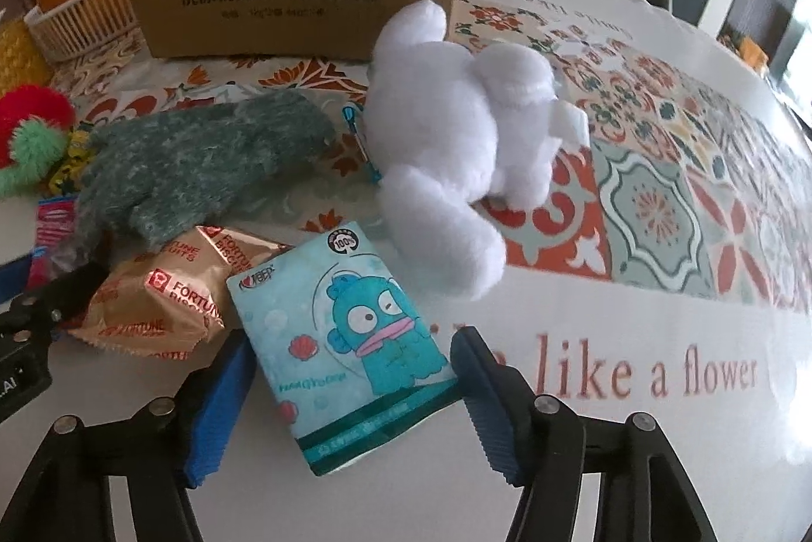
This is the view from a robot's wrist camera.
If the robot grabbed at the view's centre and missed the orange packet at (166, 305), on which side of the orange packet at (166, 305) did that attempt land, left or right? right
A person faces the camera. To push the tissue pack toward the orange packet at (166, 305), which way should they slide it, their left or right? right
